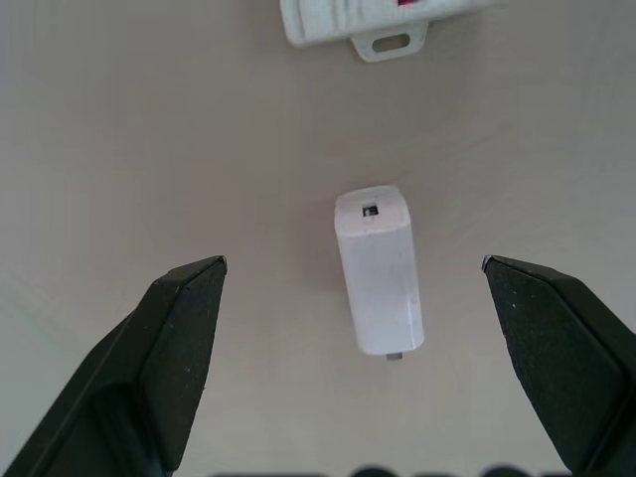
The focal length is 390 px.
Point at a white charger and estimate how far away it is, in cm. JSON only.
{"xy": [374, 233], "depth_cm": 11.8}
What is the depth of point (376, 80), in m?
0.12
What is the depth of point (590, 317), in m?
0.07
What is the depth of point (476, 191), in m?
0.14
